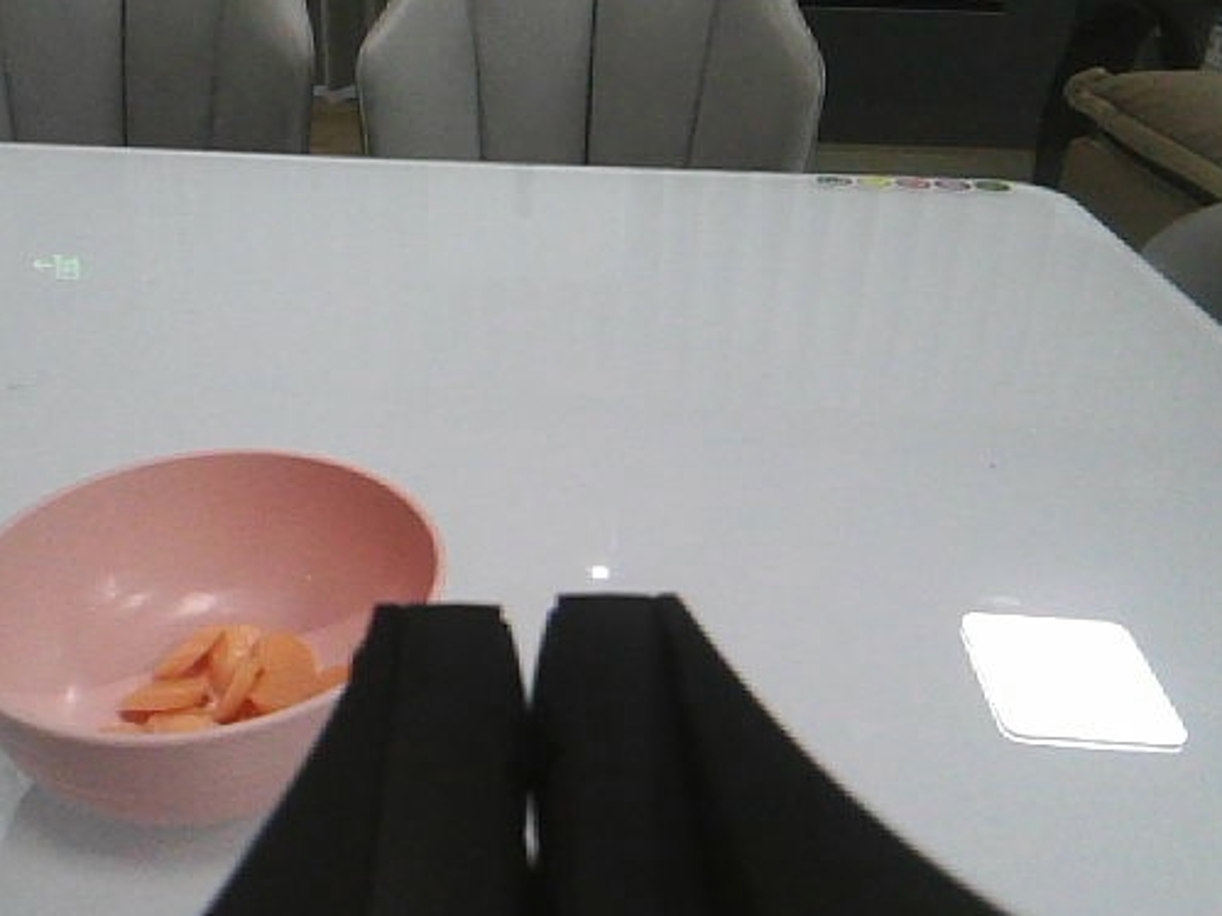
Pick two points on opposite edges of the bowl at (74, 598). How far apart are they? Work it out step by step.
Real size ≈ 12.6 cm
Edge pixels: (42, 784), (295, 453)
Apparent size = √((295 − 42)² + (784 − 453)²) = 417 px
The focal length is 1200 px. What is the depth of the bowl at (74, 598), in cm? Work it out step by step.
Distance from the camera = focal length × real size ÷ apparent size = 1200 × 12.6 ÷ 417 = 36.3 cm
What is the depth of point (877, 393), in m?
0.587
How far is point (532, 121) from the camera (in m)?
1.304
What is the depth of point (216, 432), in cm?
53.2
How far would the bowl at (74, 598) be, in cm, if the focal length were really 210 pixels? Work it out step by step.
Distance from the camera = focal length × real size ÷ apparent size = 210 × 12.6 ÷ 417 = 6.3 cm
